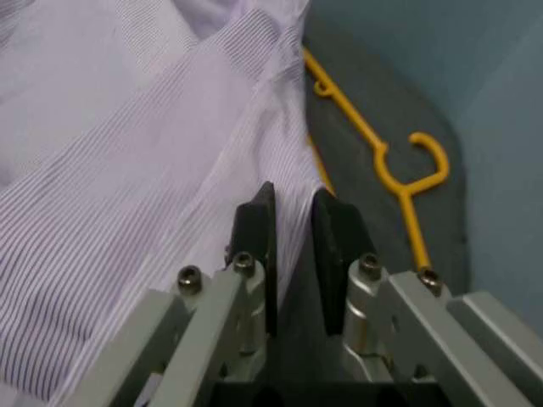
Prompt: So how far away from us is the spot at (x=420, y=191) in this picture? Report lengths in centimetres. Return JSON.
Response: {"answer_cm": 32.5}

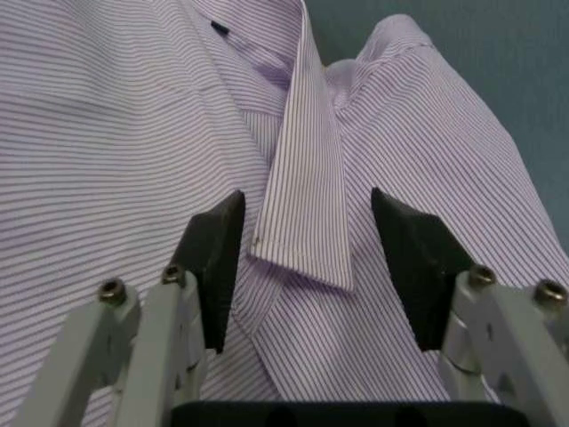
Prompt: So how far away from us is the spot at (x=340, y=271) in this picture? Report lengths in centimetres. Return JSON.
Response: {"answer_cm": 16.1}

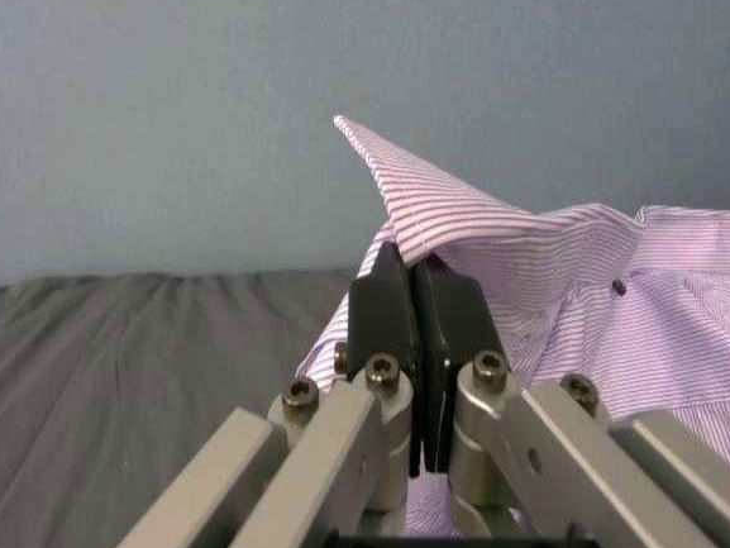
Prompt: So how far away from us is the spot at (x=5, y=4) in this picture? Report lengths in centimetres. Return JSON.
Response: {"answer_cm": 42.4}

